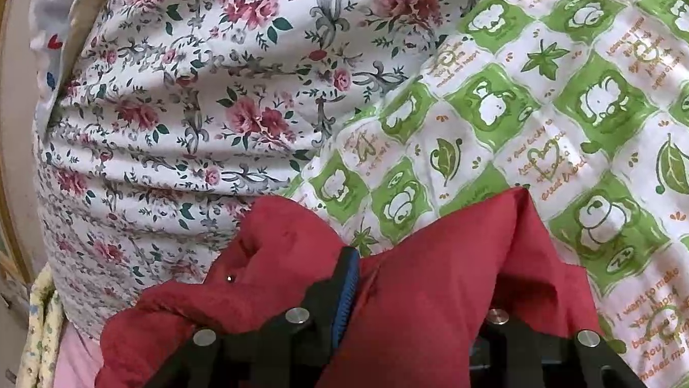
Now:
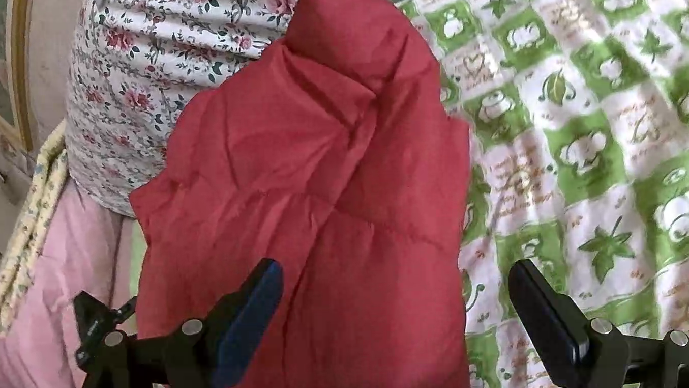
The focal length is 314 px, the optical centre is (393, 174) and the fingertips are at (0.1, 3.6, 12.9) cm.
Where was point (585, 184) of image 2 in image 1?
out of view
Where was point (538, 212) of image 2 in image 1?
out of view
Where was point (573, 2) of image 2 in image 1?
[642, 32]
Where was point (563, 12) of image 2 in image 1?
[638, 51]
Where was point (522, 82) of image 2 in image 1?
[628, 171]
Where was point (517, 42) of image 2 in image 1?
[595, 109]
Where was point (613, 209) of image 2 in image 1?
out of view
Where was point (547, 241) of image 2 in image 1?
out of view
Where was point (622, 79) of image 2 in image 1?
out of view
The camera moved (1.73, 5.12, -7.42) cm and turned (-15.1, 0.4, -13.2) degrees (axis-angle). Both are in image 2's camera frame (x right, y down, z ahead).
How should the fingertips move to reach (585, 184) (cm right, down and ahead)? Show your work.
In image 1: out of view, so can't triangulate
Estimated depth ≈ 13.4 cm
Right of the camera ≈ 9.5 cm
Down from the camera ≈ 0.5 cm
From the fingertips = (right, down, depth) - fingertips = (9.5, 0.5, 13.4) - (0.1, 3.6, 12.9) = (9.4, -3.1, 0.5) cm
Is that point where the fingertips would close? no
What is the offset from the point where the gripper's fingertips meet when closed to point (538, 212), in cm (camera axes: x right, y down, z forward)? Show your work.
In image 1: out of view, so can't triangulate
Estimated depth ≈ 14.7 cm
Right of the camera ≈ 7.4 cm
Down from the camera ≈ 1.9 cm
From the fingertips = (right, down, depth) - fingertips = (7.4, 1.9, 14.7) - (0.1, 3.6, 12.9) = (7.3, -1.7, 1.8) cm
Is that point where the fingertips would close? no
